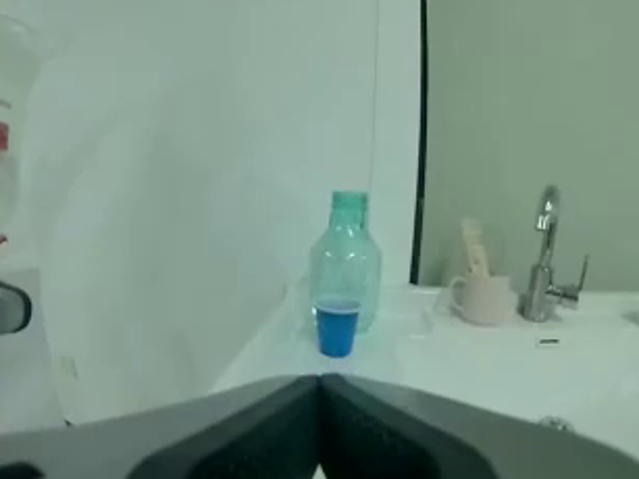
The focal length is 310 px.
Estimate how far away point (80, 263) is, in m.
0.842
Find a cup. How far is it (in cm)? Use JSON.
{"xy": [486, 298], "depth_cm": 50.5}
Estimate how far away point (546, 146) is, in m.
0.659
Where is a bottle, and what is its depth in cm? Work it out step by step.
Position in the image: (346, 257)
Opposite edges: (311, 262), (379, 262)
Size in the image = 379 − 311 = 68 px
Actual size ≈ 11.7 cm
Depth = focal length × actual size / size in the image = 310 × 11.7 / 68 = 53.3 cm
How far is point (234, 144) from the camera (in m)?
0.700
